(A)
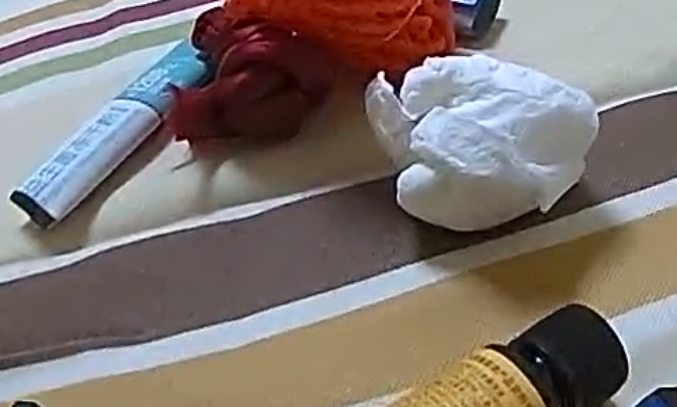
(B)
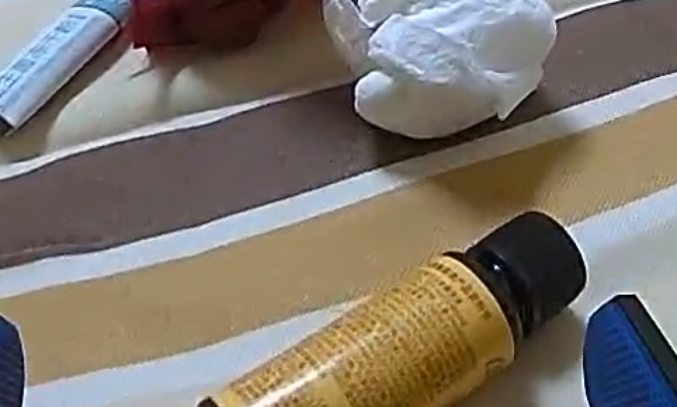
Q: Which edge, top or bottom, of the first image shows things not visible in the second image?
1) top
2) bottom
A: 1) top
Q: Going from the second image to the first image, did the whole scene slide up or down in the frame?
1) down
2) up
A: 1) down
